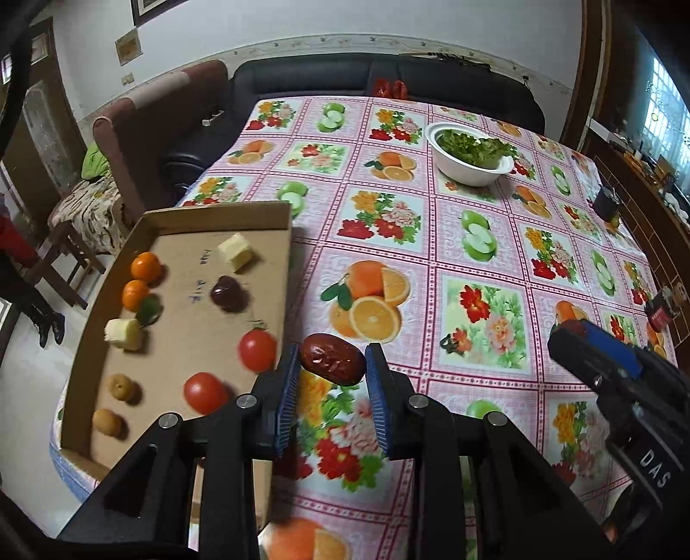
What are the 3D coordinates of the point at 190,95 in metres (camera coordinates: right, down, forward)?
(-0.804, -1.068, 1.076)

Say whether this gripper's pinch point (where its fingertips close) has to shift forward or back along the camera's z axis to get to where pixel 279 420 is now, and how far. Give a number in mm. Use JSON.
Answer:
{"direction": "back", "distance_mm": 57}

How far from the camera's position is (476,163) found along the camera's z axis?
339 millimetres

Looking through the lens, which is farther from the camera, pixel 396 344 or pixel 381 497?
pixel 396 344

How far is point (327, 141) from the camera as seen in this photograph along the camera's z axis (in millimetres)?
427

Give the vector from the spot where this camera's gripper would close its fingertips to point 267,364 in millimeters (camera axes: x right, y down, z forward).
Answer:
(-48, 27, 58)

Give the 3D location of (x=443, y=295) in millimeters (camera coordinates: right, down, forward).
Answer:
(110, 13, 249)

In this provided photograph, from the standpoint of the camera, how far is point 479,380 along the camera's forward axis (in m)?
0.194

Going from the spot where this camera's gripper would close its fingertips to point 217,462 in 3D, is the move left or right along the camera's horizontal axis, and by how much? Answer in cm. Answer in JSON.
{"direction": "left", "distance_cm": 2.9}

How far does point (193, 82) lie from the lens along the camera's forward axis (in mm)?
1049

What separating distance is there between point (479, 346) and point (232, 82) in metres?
1.766

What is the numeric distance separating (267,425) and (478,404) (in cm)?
18.8

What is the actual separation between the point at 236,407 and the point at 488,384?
209 mm

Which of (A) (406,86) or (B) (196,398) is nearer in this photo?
(B) (196,398)

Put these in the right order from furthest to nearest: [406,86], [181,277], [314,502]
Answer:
[406,86] → [181,277] → [314,502]

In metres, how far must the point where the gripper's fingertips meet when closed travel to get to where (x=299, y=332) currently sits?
0.104

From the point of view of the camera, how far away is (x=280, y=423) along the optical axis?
0.073m

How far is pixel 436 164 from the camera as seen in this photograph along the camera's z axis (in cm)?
37.0

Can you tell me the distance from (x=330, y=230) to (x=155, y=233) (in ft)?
0.780

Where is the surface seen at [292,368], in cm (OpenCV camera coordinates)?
(-1.6, 3.4, 10.1)

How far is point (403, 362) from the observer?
0.211m

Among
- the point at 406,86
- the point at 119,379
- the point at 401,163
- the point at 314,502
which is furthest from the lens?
the point at 406,86

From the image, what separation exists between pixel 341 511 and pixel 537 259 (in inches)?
13.88

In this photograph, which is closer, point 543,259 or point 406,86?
point 543,259

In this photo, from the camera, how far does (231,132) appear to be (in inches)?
47.75

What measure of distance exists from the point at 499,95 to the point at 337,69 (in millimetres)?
918

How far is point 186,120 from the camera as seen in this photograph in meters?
1.127
